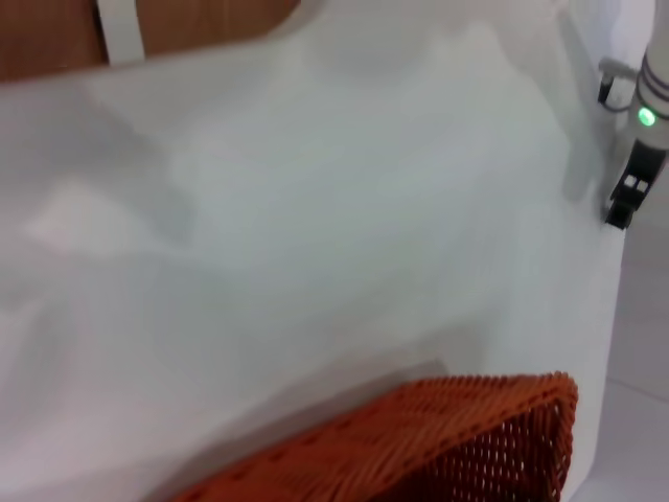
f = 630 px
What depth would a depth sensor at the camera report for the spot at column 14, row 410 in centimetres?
22.6 cm
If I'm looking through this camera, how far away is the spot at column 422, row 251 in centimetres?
38.7 cm
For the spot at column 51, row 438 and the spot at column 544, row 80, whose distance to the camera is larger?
the spot at column 544, row 80
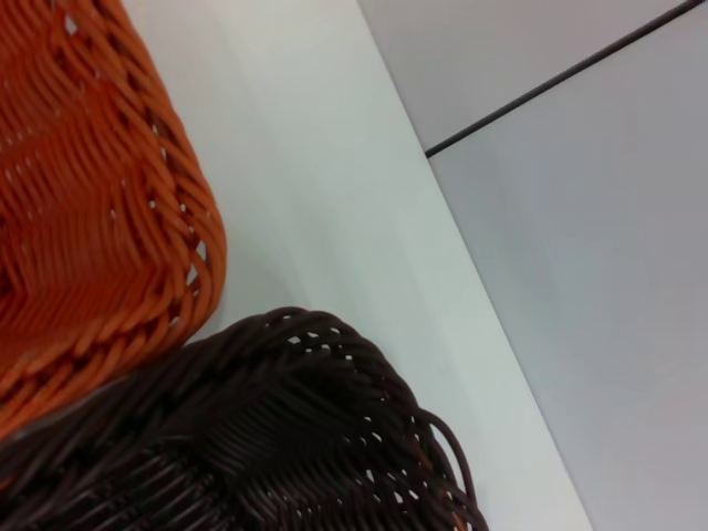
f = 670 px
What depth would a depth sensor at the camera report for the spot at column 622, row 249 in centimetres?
31.5 cm
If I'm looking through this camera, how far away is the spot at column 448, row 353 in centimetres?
34.9 cm
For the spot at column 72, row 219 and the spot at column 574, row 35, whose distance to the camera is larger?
the spot at column 574, row 35
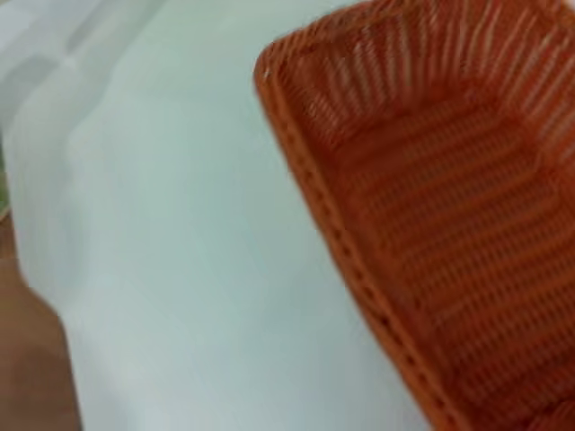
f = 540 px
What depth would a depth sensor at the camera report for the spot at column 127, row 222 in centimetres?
40.4 cm
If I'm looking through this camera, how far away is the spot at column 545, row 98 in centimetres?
37.9 cm
